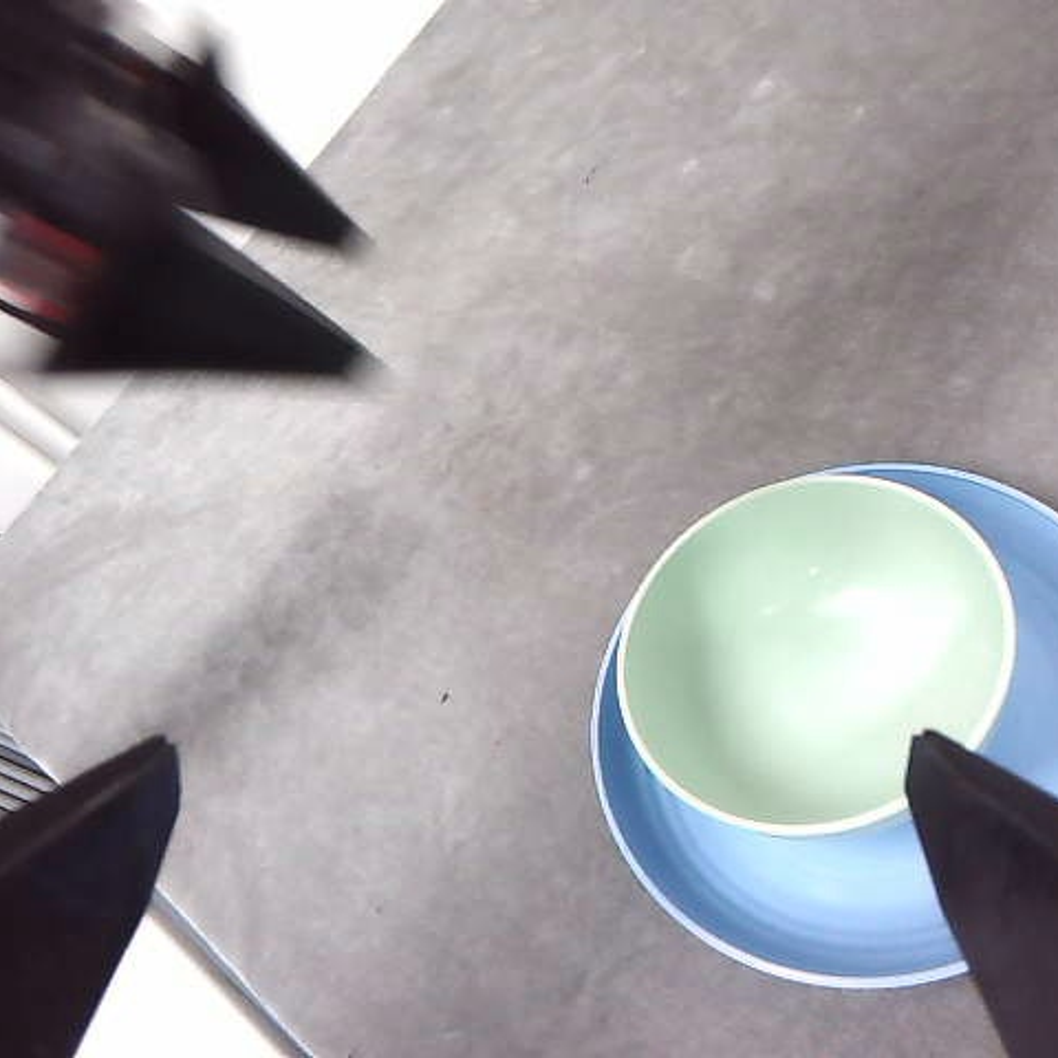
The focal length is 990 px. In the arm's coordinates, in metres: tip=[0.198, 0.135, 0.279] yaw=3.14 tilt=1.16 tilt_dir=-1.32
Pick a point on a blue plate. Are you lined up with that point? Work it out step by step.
Blue plate: pixel (840, 909)
Going straight down, the gripper lands: below the picture
Gap right in the picture ≈ -0.024 m
Gap up in the picture ≈ 0.068 m
Picture right, in the arm's axes = (cos(yaw), sin(yaw)) = (cos(3.14), sin(3.14)) = (-1.000, 0.002)
Picture up, in the arm's axes = (-sin(yaw), cos(yaw)) = (-0.002, -1.000)
Move = gap right × picture right + gap up × picture up = -0.024 × (-1.000, 0.002) + 0.068 × (-0.002, -1.000) = (0.024, -0.068) m
Goal = tip + move = (0.198, 0.135) + (0.024, -0.068) = (0.222, 0.067) m
Length of the move = √(0.024² + (-0.068)²) = 0.072 m
Lined up (within 0.02 m)? 0.072 ≥ 0.02, so no
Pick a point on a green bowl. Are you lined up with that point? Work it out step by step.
Green bowl: pixel (825, 618)
Going straight down, the gripper lands: below the picture
Gap right in the picture ≈ -0.006 m
Gap up in the picture ≈ 0.177 m
Picture right, in the arm's axes = (cos(yaw), sin(yaw)) = (cos(3.14), sin(3.14)) = (-1.000, 0.002)
Picture up, in the arm's axes = (-sin(yaw), cos(yaw)) = (-0.002, -1.000)
Move = gap right × picture right + gap up × picture up = -0.006 × (-1.000, 0.002) + 0.177 × (-0.002, -1.000) = (0.006, -0.177) m
Goal = tip + move = (0.198, 0.135) + (0.006, -0.177) = (0.204, -0.042) m
Length of the move = √(0.006² + (-0.177)²) = 0.177 m
Lined up (within 0.02 m)? 0.177 ≥ 0.02, so no
